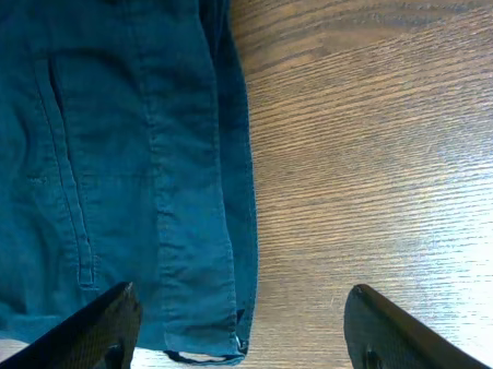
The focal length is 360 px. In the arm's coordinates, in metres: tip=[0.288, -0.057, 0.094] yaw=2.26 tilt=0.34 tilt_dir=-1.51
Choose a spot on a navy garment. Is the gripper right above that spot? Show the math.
Navy garment: at (73, 157)
Going straight down, the gripper lands at: (296, 192)
Gap right in the picture ≈ -0.137 m
Gap up in the picture ≈ 0.013 m
Picture right, in the arm's axes = (cos(yaw), sin(yaw)) = (cos(2.26), sin(2.26)) = (-0.636, 0.772)
Picture up, in the arm's axes = (-sin(yaw), cos(yaw)) = (-0.772, -0.636)
Move = gap right · picture right + gap up · picture up = -0.137 · (-0.636, 0.772) + 0.013 · (-0.772, -0.636) = (0.077, -0.114) m
New position = tip + move = (0.288, -0.057) + (0.077, -0.114) = (0.365, -0.171) m
Length of the move = √(0.077² + (-0.114)²) = 0.138 m
Lined up (within 0.02 m)? 0.138 ≥ 0.02, so no
